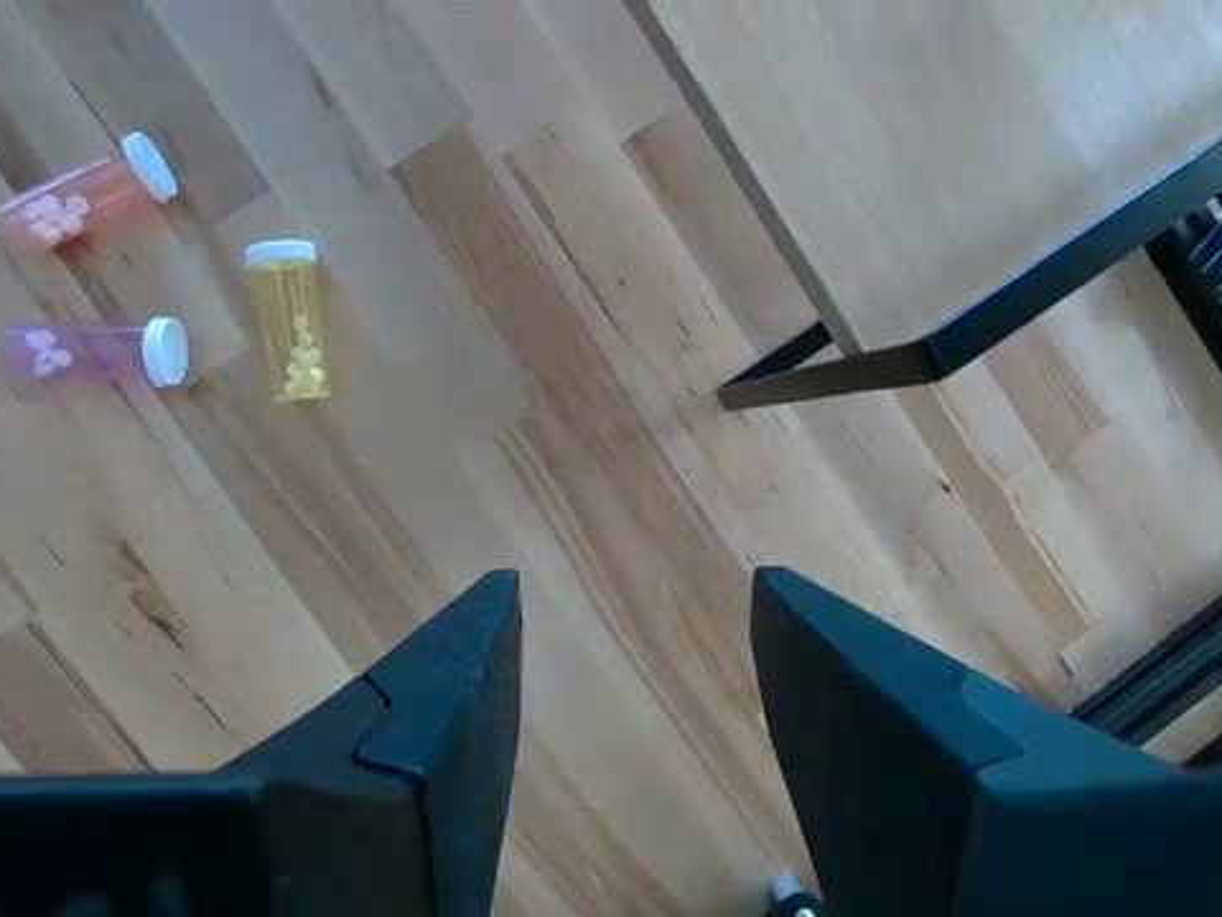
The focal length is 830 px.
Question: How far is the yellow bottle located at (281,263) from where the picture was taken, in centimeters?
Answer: 33.7 cm

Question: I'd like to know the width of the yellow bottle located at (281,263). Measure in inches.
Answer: 1.0 in

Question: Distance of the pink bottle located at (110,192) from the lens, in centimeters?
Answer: 33.6 cm

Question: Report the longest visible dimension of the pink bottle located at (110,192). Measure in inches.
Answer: 2.9 in

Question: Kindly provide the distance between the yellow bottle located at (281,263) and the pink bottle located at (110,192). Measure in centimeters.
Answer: 7.6 cm

